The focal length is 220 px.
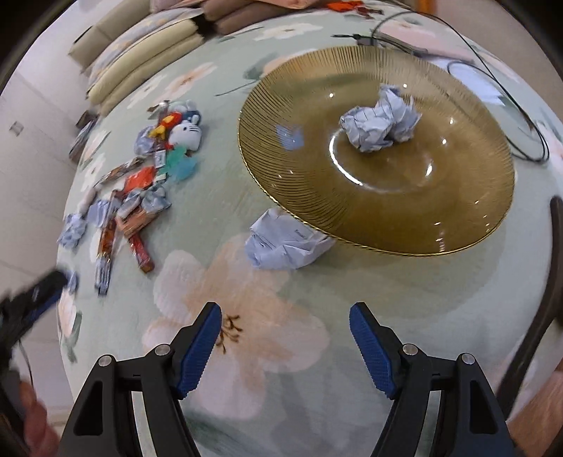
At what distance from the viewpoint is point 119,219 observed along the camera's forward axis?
0.229 metres

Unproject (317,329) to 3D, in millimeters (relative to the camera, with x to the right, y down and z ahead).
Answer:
(28, 67, 170)

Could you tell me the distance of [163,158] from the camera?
268mm

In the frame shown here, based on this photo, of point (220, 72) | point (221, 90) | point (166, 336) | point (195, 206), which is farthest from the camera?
point (220, 72)

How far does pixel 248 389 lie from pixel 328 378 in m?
0.074

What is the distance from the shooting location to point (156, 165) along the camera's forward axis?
26.5cm

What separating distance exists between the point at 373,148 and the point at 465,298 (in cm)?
16.6

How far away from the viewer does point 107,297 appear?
24.8cm

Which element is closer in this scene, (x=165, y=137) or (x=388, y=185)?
(x=388, y=185)

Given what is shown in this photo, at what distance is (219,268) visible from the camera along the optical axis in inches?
8.24

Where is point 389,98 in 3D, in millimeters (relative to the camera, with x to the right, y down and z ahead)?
(106, -151, 159)

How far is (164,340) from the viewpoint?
0.203 m

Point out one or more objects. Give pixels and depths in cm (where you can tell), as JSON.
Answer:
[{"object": "white plush toy", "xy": [186, 132], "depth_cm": 25.4}, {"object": "amber glass plate", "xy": [457, 197]}]

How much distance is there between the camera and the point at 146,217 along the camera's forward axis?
0.240 m

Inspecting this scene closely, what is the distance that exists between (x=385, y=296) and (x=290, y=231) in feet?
0.312

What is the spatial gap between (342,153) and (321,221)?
0.100 metres

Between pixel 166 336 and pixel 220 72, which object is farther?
pixel 220 72

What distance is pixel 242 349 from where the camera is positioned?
181mm
